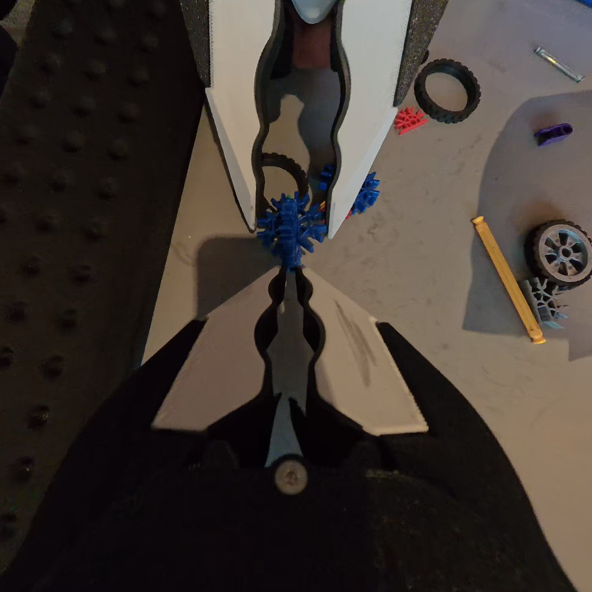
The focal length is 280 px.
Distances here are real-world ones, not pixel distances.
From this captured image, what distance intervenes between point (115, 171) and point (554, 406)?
284 mm

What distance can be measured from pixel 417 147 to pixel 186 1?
15.0cm

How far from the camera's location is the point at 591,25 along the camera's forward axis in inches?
8.74

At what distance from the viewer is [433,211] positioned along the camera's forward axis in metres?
0.184

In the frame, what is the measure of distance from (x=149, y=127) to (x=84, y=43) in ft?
0.197

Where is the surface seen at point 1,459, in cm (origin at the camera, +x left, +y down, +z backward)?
(12.6, 6.9, -11.9)

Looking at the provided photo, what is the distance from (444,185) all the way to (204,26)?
0.159m

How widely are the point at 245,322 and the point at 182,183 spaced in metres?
0.114

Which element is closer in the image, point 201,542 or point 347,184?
point 201,542

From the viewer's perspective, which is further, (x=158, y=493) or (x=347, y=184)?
(x=347, y=184)

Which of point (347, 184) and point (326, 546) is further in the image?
point (347, 184)

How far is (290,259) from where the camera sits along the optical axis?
0.477 feet

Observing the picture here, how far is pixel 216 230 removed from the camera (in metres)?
0.167

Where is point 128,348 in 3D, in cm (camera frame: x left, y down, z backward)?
(8.4, 2.6, -14.0)

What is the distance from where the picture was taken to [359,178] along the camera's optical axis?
0.436ft

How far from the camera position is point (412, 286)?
0.175 metres

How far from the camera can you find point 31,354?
12.6 cm

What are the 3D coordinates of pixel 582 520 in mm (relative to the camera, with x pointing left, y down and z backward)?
(-166, 130, -164)

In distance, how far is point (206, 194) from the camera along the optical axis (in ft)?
0.556

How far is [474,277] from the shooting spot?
0.593 feet

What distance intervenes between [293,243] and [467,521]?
12.1 cm
